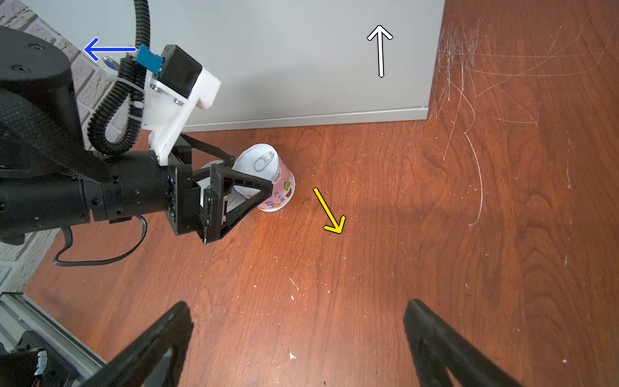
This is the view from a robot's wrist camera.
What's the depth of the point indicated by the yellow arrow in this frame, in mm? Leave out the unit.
282
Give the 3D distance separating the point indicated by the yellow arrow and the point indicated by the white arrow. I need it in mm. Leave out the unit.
215
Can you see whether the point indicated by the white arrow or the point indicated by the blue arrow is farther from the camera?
point indicated by the blue arrow
